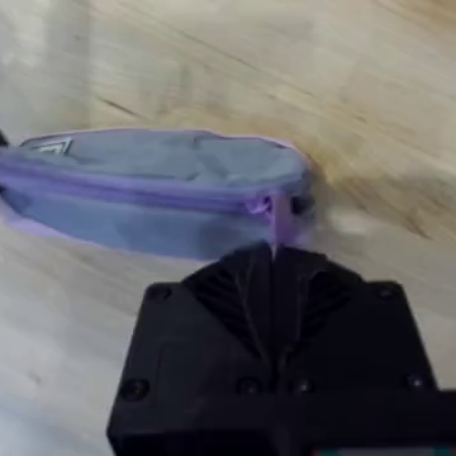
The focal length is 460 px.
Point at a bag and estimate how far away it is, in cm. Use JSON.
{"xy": [186, 194], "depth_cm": 23.2}
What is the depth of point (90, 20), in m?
0.334
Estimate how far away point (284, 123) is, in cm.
32.0
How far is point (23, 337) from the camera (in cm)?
34.5
